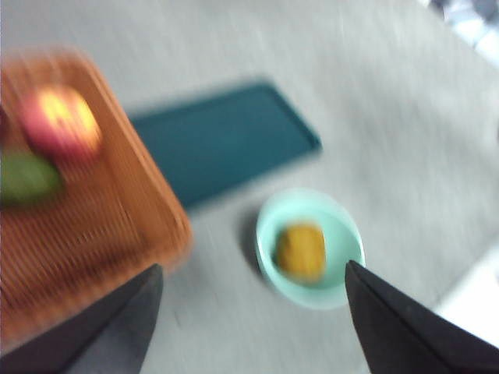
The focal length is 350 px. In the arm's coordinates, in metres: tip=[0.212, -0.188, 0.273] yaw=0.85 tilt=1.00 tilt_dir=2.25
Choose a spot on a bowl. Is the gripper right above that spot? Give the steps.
Bowl: pixel (290, 206)
Where the gripper would land: below the picture
Gap right in the picture ≈ 0.098 m
Gap up in the picture ≈ 0.178 m
Picture right, in the arm's axes = (cos(yaw), sin(yaw)) = (cos(0.85), sin(0.85)) = (0.660, 0.751)
Picture up, in the arm's axes = (-sin(yaw), cos(yaw)) = (-0.751, 0.660)
Move = gap right · picture right + gap up · picture up = 0.098 · (0.660, 0.751) + 0.178 · (-0.751, 0.660) = (-0.069, 0.191) m
Goal = tip + move = (0.212, -0.188) + (-0.069, 0.191) = (0.143, 0.003) m
Length of the move = √((-0.069)² + 0.191²) = 0.203 m
Lined up (within 0.02 m)? 0.203 ≥ 0.02, so no
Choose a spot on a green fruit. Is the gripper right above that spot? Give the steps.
Green fruit: pixel (32, 179)
Where the gripper would land: below the picture
Gap right in the picture ≈ -0.163 m
Gap up in the picture ≈ 0.149 m
Picture right, in the arm's axes = (cos(yaw), sin(yaw)) = (cos(0.85), sin(0.85)) = (0.660, 0.751)
Picture up, in the arm's axes = (-sin(yaw), cos(yaw)) = (-0.751, 0.660)
Move = gap right · picture right + gap up · picture up = -0.163 · (0.660, 0.751) + 0.149 · (-0.751, 0.660) = (-0.219, -0.024) m
Goal = tip + move = (0.212, -0.188) + (-0.219, -0.024) = (-0.007, -0.212) m
Length of the move = √((-0.219)² + (-0.024)²) = 0.220 m
Lined up (within 0.02 m)? 0.220 ≥ 0.02, so no
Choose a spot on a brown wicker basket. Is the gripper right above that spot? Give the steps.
Brown wicker basket: pixel (72, 247)
Where the gripper would land: below the picture
Gap right in the picture ≈ -0.125 m
Gap up in the picture ≈ 0.109 m
Picture right, in the arm's axes = (cos(yaw), sin(yaw)) = (cos(0.85), sin(0.85)) = (0.660, 0.751)
Picture up, in the arm's axes = (-sin(yaw), cos(yaw)) = (-0.751, 0.660)
Move = gap right · picture right + gap up · picture up = -0.125 · (0.660, 0.751) + 0.109 · (-0.751, 0.660) = (-0.164, -0.022) m
Goal = tip + move = (0.212, -0.188) + (-0.164, -0.022) = (0.048, -0.210) m
Length of the move = √((-0.164)² + (-0.022)²) = 0.165 m
Lined up (within 0.02 m)? 0.165 ≥ 0.02, so no
